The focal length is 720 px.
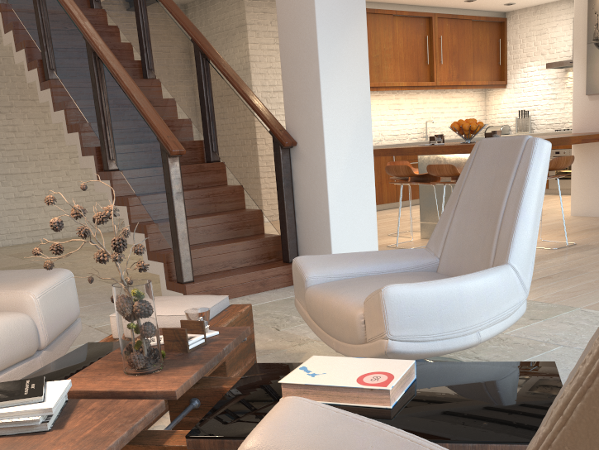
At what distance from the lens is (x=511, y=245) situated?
2.84m

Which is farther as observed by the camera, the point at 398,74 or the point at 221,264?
the point at 398,74

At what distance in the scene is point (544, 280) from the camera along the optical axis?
16.1ft

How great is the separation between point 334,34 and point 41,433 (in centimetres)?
389

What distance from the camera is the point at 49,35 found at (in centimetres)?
630

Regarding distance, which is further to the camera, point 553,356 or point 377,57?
point 377,57

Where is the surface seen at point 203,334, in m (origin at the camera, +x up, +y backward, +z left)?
(-0.38, -2.47, 0.33)

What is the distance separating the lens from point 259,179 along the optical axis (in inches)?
224

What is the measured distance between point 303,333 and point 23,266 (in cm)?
452

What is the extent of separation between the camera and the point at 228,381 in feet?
7.51

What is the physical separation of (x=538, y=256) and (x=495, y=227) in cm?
311

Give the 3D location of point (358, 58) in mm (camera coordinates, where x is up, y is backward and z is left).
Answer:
(1144, -5231, -414)

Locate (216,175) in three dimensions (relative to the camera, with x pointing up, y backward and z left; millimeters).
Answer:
(396, -6137, 689)

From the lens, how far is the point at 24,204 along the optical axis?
963cm

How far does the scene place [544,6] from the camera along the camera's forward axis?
1145 cm

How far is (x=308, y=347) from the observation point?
370 cm

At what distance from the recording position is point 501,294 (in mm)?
2722

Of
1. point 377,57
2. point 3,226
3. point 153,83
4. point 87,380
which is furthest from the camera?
point 377,57

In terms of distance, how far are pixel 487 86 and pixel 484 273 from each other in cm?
976

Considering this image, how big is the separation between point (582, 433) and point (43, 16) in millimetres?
6633

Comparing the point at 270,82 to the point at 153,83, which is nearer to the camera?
the point at 153,83

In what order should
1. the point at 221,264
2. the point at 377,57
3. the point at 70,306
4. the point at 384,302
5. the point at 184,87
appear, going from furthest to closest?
the point at 377,57 → the point at 184,87 → the point at 221,264 → the point at 70,306 → the point at 384,302

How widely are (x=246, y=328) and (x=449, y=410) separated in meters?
1.03
